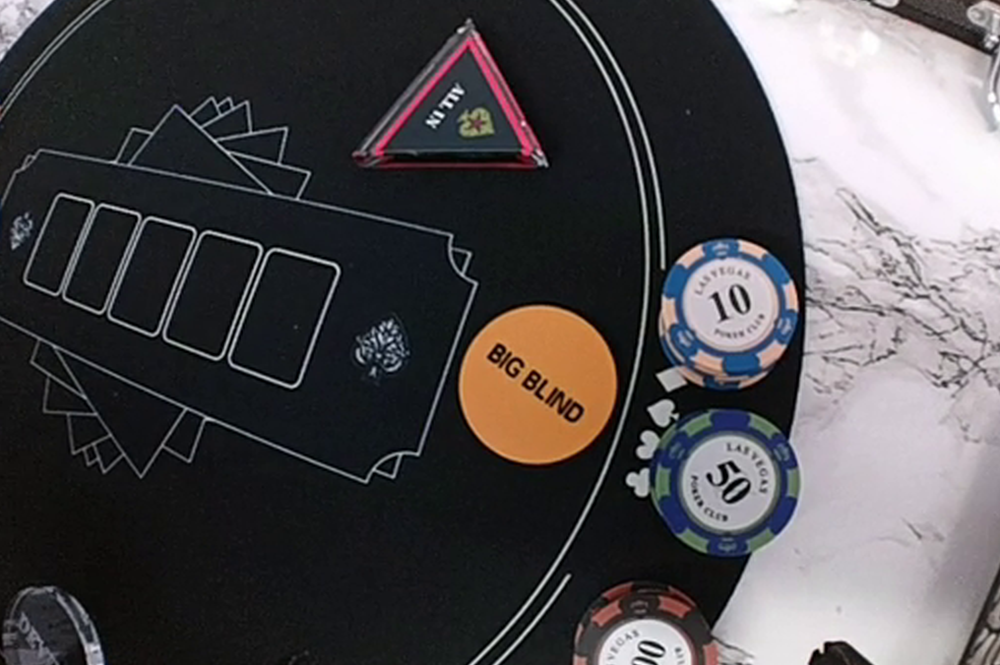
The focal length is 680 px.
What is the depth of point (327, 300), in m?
0.226
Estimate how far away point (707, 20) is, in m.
0.232
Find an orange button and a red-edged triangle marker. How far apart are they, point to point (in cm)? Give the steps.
Orange button: at (540, 366), depth ~ 20.8 cm
Red-edged triangle marker: at (455, 119), depth ~ 22.9 cm
Gap across the image ~ 9.2 cm
Depth gap = 22.9 - 20.8 = 2.1 cm
Straight-line distance = sqrt(gap across the image**2 + depth gap**2) = sqrt(9.2**2 + 2.1**2) = 9.4 cm
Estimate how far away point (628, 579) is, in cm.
19.4
